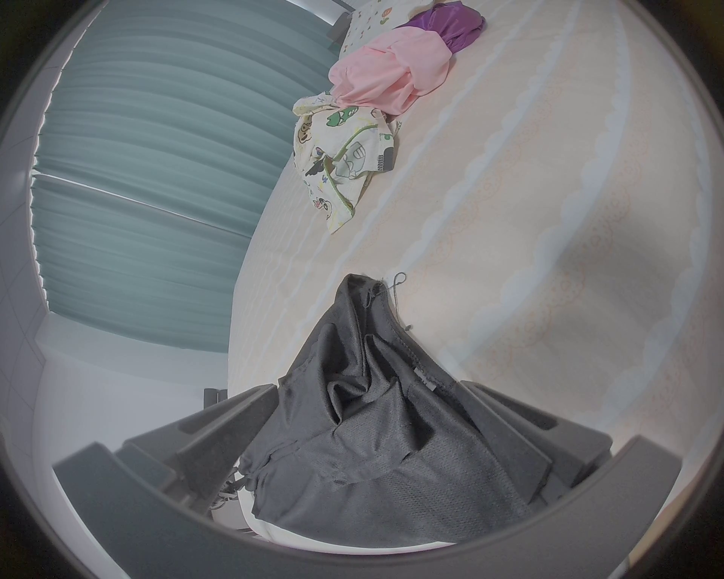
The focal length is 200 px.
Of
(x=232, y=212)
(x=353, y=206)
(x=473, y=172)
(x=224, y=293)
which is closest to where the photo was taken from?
(x=473, y=172)

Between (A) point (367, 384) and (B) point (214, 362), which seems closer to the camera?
(A) point (367, 384)

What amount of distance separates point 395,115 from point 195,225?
166.7 cm

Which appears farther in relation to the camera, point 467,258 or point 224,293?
point 224,293

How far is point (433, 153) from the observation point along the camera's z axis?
0.156 meters

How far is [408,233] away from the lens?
0.160 meters

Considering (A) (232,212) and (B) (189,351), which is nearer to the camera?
(A) (232,212)

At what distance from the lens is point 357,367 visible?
0.446ft

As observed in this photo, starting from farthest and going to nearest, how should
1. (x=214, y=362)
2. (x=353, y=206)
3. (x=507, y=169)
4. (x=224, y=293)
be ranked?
(x=214, y=362) → (x=224, y=293) → (x=353, y=206) → (x=507, y=169)

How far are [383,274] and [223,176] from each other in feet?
5.164

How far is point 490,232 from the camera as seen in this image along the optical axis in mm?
107

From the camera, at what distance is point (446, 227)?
133 millimetres

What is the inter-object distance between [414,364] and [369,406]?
41mm

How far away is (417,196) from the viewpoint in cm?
16.1

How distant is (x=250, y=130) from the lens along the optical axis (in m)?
0.980

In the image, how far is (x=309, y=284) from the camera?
0.926 feet

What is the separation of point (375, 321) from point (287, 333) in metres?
0.212

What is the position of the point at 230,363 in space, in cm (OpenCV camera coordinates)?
(-63.8, 35.7, 81.2)

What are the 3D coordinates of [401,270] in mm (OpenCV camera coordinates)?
(32, -16, 157)

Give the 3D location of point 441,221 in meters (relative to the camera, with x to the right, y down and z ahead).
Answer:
(0.061, -0.052, 0.137)

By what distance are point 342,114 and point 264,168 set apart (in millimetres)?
1350

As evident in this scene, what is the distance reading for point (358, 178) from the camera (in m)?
0.218

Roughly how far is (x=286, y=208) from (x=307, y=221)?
0.835 feet
